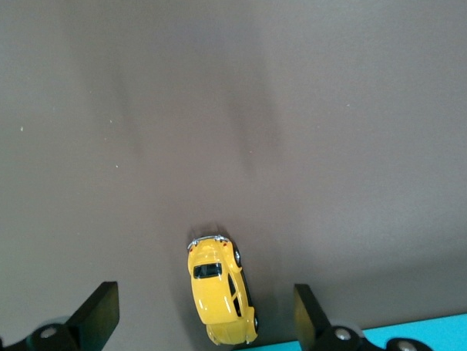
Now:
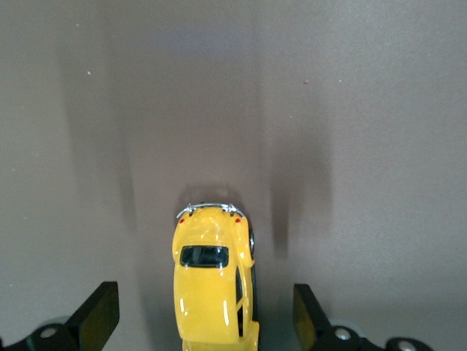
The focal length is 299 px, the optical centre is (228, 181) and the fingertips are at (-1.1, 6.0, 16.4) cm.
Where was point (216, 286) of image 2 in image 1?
[218, 288]
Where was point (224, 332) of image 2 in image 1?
[228, 316]
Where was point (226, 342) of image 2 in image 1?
[229, 320]
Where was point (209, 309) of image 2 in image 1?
[216, 303]
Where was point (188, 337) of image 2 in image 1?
[208, 322]
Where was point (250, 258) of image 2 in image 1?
[237, 266]
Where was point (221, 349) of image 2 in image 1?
[230, 327]
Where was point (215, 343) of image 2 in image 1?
[223, 322]
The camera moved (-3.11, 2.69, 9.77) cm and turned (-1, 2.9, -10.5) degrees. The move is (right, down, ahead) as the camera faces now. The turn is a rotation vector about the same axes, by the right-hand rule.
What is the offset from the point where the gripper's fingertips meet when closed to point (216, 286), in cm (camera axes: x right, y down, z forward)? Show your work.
In image 1: (218, 288)
Lens distortion: small
With the camera's turn undone = (218, 288) rotated by (1, -2.9, 10.5) degrees = (184, 278)
Parallax in x = 184 - 216 = -32 px
Pixels from centre = 184 - 228 = -44 px
Depth = (focal length × move right - pixels from centre × move ahead) / parallax = (299 × (-3.11) - (-44) × 9.77) / (-32) = (-929.89 - (-429.88)) / (-32) = -500.01 / (-32) = 15.6 cm
Right of the camera = (x - centre x) × depth / focal length = (216 - 228) × 15.6 / 299 = -0.6 cm
Down from the camera = (y - centre y) × depth / focal length = (286 - 181) × 15.6 / 299 = 5.5 cm
From the fingertips = (right, down, depth) - fingertips = (-0.6, 5.5, 15.6) - (-1.1, 6.0, 16.4) = (0.5, -0.5, -0.8) cm
If I closed now, would that point be between the fingertips? yes
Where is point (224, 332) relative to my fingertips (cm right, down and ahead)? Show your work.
In image 1: (228, 316)
Lens distortion: small
With the camera's turn undone = (228, 316) rotated by (1, -2.9, 10.5) degrees = (189, 307)
Parallax in x = 189 - 224 = -35 px
Pixels from centre = 189 - 228 = -39 px
Depth = (focal length × move right - pixels from centre × move ahead) / parallax = (299 × (-3.11) - (-39) × 9.77) / (-35) = (-929.89 - (-381.03)) / (-35) = -548.86 / (-35) = 15.7 cm
Right of the camera = (x - centre x) × depth / focal length = (224 - 228) × 15.7 / 299 = -0.2 cm
Down from the camera = (y - centre y) × depth / focal length = (332 - 181) × 15.7 / 299 = 7.9 cm
From the fingertips = (right, down, depth) - fingertips = (-0.2, 7.9, 15.7) - (-1.1, 6.0, 16.4) = (0.9, 1.9, -0.7) cm
If I closed now, would that point be between the fingertips? no
